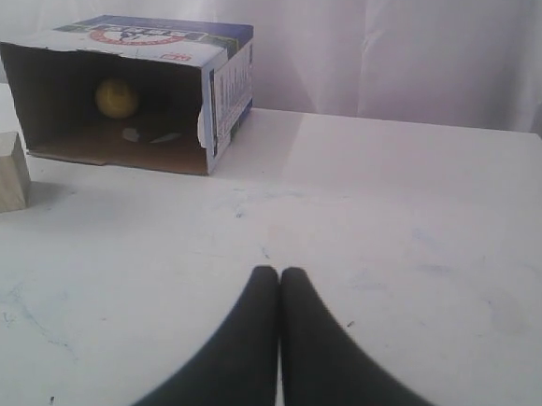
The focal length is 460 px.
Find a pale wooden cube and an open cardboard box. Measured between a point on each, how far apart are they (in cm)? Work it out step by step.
Pale wooden cube: at (2, 171), depth ≈ 45.4 cm
Open cardboard box: at (223, 87), depth ≈ 55.9 cm
Offset across the image ≈ 22.9 cm
Depth offset = 55.9 − 45.4 = 10.5 cm
Distance = √(offset across the image² + depth offset²) = √(22.9² + 10.5²) = 25.2 cm
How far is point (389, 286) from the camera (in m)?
0.39
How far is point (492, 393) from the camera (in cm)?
30.4
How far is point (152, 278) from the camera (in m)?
0.39
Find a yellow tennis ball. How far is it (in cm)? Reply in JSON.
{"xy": [115, 98], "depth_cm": 66.4}
